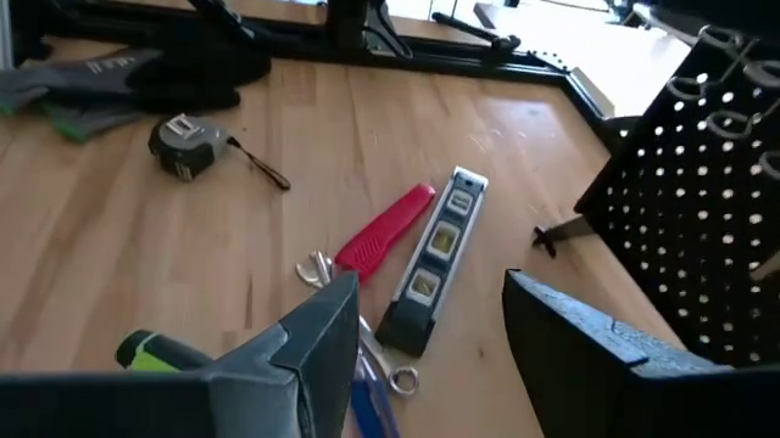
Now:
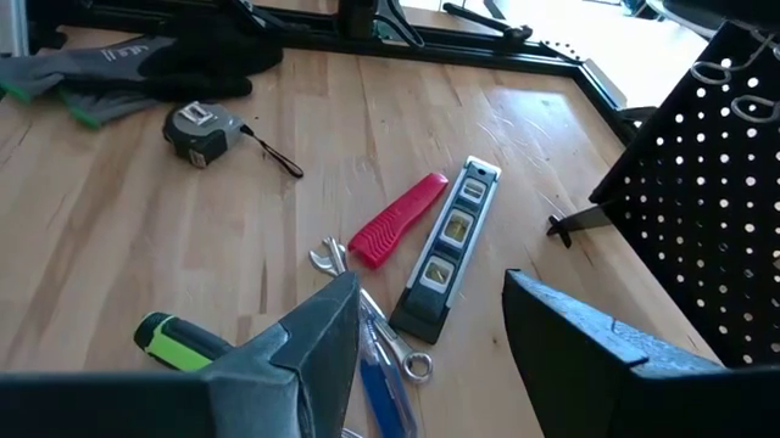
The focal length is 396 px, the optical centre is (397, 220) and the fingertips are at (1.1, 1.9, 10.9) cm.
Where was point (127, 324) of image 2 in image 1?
[109, 341]
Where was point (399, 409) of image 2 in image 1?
[384, 423]
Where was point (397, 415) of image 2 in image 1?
[382, 429]
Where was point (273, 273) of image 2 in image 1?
[259, 286]
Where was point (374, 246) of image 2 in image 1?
[361, 258]
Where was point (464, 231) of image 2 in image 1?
[451, 243]
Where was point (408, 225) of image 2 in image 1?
[395, 237]
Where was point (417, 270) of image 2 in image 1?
[403, 283]
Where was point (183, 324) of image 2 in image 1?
[166, 341]
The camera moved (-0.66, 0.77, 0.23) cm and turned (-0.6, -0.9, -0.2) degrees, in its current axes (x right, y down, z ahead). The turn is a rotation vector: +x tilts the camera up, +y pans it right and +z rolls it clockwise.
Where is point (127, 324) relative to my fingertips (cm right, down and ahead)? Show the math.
In image 1: (109, 341)
Lens distortion: small
With the camera's turn undone = (109, 341) rotated by (0.6, 0.9, 0.2) degrees = (119, 334)
Shift in y = 334 - 324 = 10 px
Pixels from centre = 334 - 220 = 114 px
Depth = (focal length * move down - pixels from centre * move ahead) / shift = (396 * 0.77 - 114 * 0.23) / 10 = (304.92 - 26.22) / 10 = 278.7 / 10 = 27.9 cm
Right of the camera ~ -19.2 cm
Down from the camera ~ 7.4 cm
From the fingertips = (right, down, depth) - fingertips = (-19.2, 7.4, 27.9) - (1.1, 1.9, 10.9) = (-20.3, 5.5, 17.0) cm
Between the fingers? no
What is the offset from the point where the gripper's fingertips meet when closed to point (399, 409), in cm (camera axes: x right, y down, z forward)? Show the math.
In image 1: (384, 423)
Lens distortion: small
With the camera's turn undone = (384, 423) rotated by (0.6, 0.9, 0.2) degrees = (390, 418)
Shift in x = 390 - 399 = -9 px, too small to triangulate
Depth by eye ~ 26.3 cm
Right of the camera ~ 0.1 cm
Down from the camera ~ 12.7 cm
From the fingertips = (right, down, depth) - fingertips = (0.1, 12.7, 26.3) - (1.1, 1.9, 10.9) = (-1.0, 10.8, 15.4) cm
Between the fingers? no
